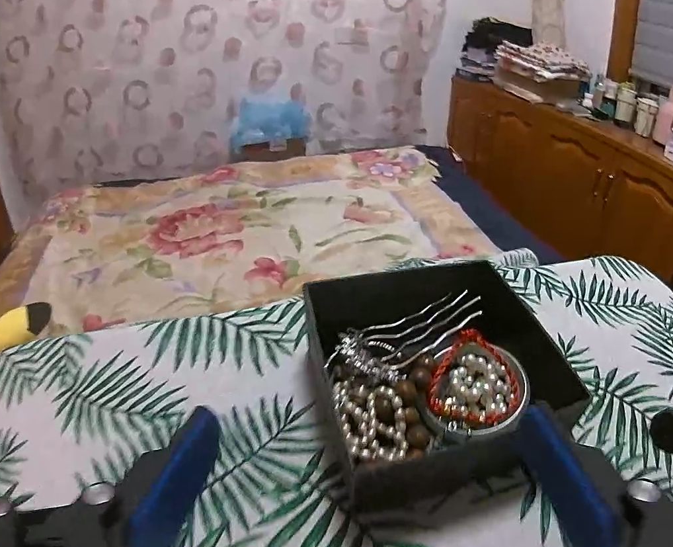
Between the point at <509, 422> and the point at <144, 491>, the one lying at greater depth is the point at <509, 422>.
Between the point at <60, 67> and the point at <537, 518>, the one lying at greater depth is the point at <60, 67>.
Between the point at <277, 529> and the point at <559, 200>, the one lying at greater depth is the point at <559, 200>.
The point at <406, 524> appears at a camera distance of 176 mm.
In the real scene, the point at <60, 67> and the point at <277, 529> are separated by 2120 mm, point to point.
